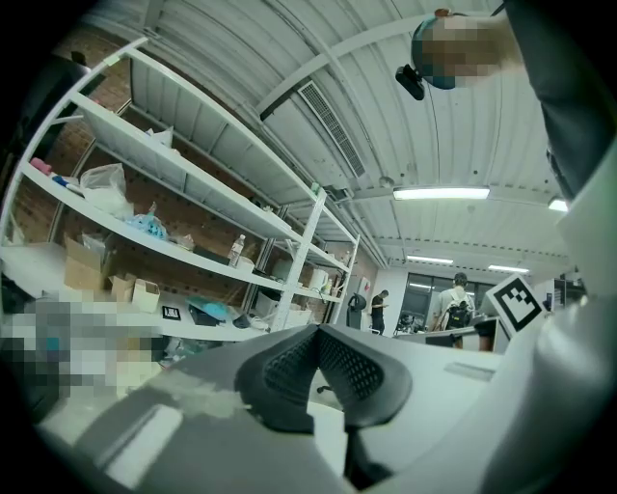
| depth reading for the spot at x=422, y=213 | 7.7 feet |
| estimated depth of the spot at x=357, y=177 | 5.7 feet |
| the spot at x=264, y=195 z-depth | 5.0 feet |
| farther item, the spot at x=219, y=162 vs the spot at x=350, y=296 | The spot at x=350, y=296 |
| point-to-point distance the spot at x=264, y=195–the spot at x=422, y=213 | 9.1 feet |
